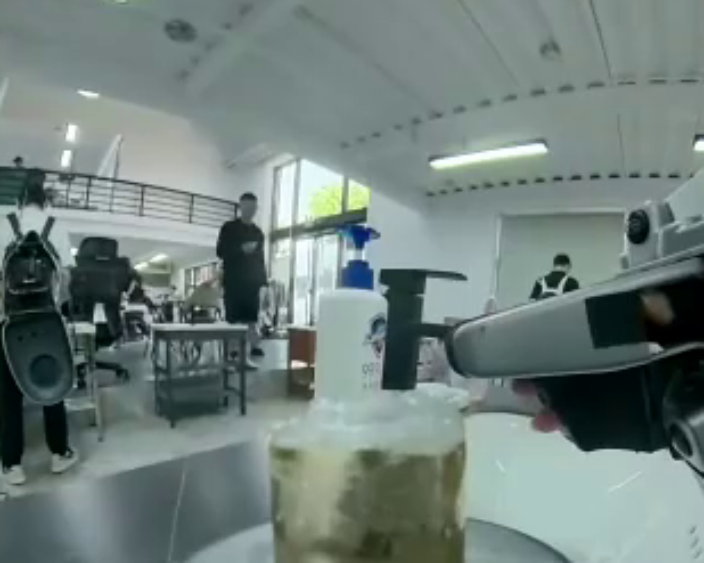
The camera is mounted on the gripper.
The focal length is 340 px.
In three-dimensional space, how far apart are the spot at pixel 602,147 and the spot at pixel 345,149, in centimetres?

310.4 cm.

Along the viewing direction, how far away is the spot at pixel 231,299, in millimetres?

3429 mm.

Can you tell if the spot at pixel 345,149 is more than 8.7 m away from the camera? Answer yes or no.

No.

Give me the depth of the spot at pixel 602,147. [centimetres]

354.5 cm.

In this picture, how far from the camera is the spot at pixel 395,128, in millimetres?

4079 mm.

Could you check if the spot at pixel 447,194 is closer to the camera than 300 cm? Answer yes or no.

No.

